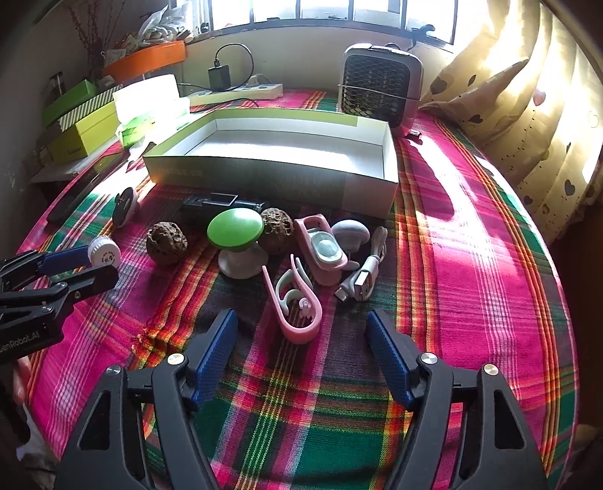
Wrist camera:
Work out how far the spot at pixel x=222, y=180 is from the camera's viewpoint. Use centimeters. Roughly is fine. Format: JSON
=> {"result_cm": 19}
Work out how far the power strip located at x=241, y=92 is from the camera's viewpoint. Use centimeters. Roughly is fine. Format: JSON
=> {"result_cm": 42}
Work out how far the grey lens located at x=322, y=248 is from the camera's viewpoint. Use centimeters. Roughly is fine. Format: JSON
=> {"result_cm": 13}
Work out how far the spot at pixel x=290, y=230 is from the camera's viewpoint. Use centimeters. Roughly is fine. Format: JSON
=> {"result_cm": 14}
Work out how far the small fan heater located at x=381, y=87 is from the camera's viewpoint. Use centimeters. Roughly is fine. Format: JSON
=> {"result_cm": 23}
Work out how far the walnut located at x=165, y=243 is from the camera's viewpoint. Use centimeters. Roughly is fine. Format: JSON
=> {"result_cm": 13}
Give the depth of the open green-and-white box located at x=263, y=176 relative to the camera. Use centimeters. Roughly is fine. Format: JSON
=> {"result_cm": 17}
Of the two, the spot at pixel x=303, y=114 and the spot at pixel x=198, y=189, which one is farther back? Format: JSON
=> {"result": "spot at pixel x=303, y=114"}
